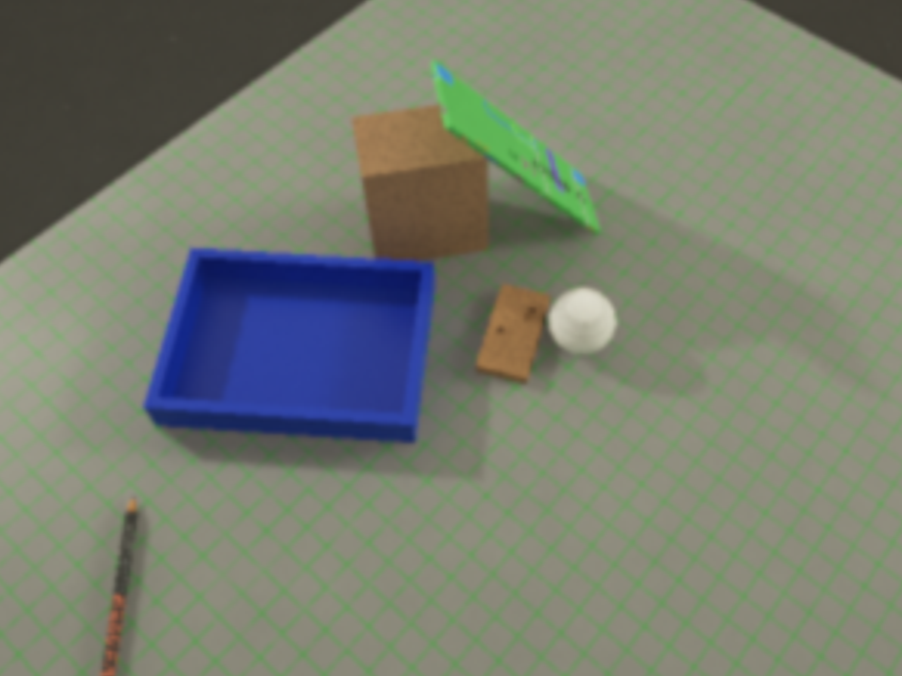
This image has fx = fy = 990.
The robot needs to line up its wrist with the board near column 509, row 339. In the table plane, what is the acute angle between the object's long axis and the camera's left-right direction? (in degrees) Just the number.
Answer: 73
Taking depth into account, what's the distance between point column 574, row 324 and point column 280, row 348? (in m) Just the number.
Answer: 0.20
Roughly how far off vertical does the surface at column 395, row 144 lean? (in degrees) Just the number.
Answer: 90
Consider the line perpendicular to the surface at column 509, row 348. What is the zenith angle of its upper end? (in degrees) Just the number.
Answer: 1
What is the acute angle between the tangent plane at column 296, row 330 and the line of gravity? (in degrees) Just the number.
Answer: 90
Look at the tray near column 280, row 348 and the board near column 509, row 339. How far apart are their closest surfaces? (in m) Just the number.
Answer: 0.03
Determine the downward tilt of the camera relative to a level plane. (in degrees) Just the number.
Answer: 60
